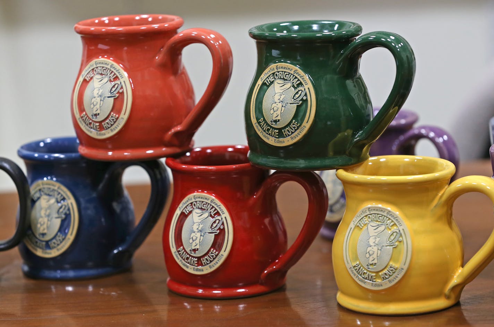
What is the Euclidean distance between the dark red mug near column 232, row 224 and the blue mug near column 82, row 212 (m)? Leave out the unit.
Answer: 0.134
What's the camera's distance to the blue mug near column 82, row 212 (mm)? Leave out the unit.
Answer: 845
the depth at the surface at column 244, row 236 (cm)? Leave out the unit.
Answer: 78.1
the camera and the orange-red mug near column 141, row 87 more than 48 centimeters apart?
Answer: Yes
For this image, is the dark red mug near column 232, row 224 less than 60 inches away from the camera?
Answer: Yes
